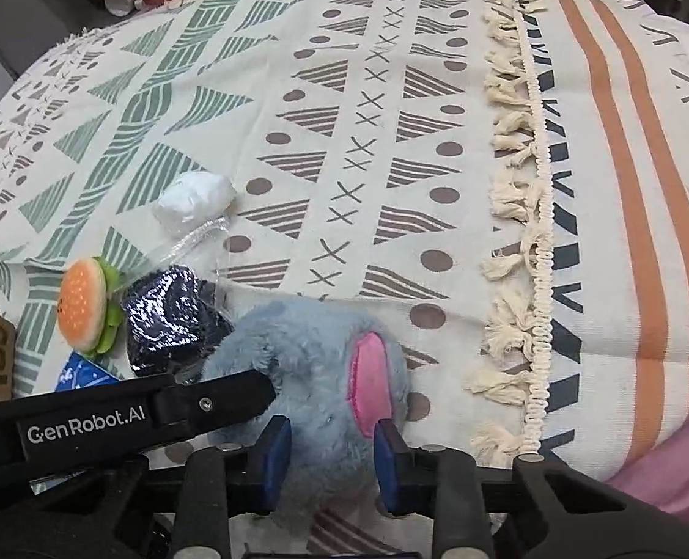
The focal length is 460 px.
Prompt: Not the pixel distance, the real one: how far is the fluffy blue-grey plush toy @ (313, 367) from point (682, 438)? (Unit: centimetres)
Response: roughly 19.7 centimetres

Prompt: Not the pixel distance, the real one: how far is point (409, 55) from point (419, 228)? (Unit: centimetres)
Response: roughly 17.9 centimetres

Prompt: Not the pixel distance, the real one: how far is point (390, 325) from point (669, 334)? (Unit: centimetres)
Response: roughly 14.9 centimetres

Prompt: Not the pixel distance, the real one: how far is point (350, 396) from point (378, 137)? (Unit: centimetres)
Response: roughly 21.8 centimetres

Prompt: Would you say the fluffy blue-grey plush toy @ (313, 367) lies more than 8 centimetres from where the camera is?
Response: Yes.

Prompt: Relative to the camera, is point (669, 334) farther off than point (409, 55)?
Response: No.

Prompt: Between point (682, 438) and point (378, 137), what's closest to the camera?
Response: point (682, 438)

